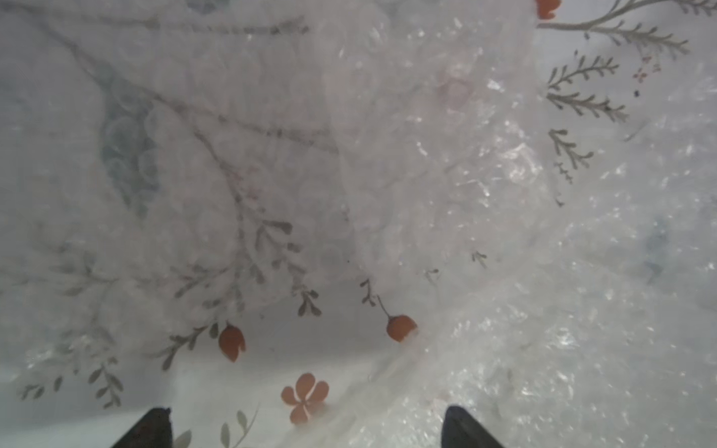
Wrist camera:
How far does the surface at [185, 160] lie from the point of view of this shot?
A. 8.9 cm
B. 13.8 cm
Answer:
A
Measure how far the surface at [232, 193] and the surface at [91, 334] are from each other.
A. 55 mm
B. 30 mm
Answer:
A
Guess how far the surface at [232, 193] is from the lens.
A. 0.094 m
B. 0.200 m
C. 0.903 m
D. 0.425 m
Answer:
A
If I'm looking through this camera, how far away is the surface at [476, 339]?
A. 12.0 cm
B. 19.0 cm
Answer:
A
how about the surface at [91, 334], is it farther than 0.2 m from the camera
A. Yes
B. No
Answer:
B
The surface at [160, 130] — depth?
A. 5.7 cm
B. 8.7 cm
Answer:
B
